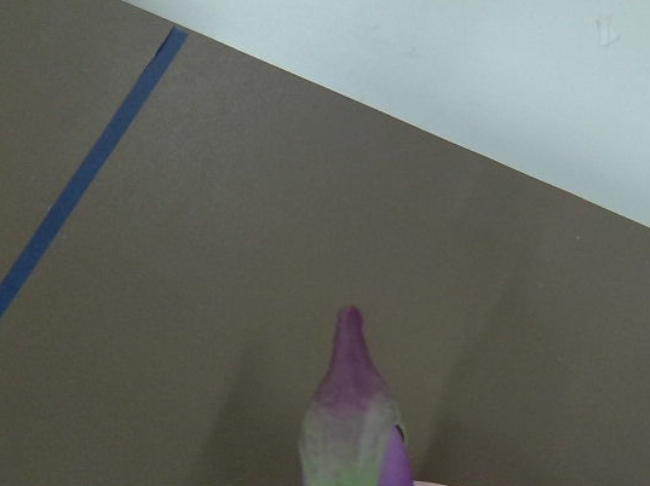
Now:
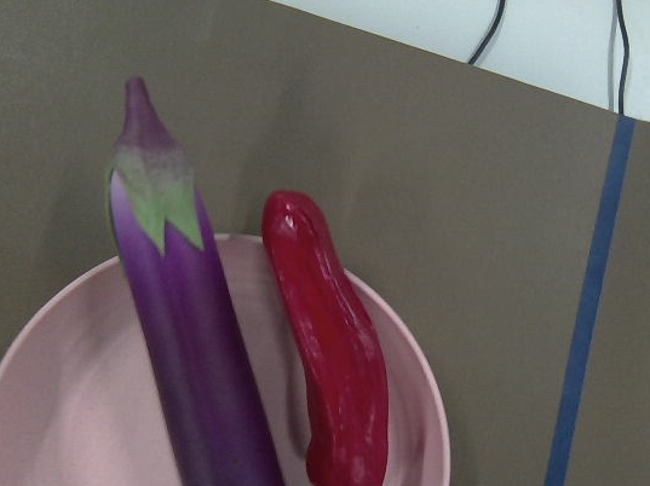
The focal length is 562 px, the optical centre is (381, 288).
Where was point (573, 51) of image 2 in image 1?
out of view
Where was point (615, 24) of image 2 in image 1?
out of view
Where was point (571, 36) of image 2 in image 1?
out of view
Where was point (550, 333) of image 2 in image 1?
out of view
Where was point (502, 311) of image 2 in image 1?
out of view
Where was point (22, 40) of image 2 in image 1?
[248, 199]
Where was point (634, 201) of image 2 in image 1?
out of view
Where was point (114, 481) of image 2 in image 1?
out of view
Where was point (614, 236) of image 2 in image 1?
out of view
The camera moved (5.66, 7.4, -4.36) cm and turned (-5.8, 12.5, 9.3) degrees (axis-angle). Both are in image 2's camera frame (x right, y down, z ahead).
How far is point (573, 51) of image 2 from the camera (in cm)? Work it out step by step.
In image 1: out of view, so can't triangulate
Depth by eye ≈ 40.7 cm
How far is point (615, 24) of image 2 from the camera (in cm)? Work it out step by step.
In image 1: out of view, so can't triangulate
Depth by eye ≈ 41.3 cm
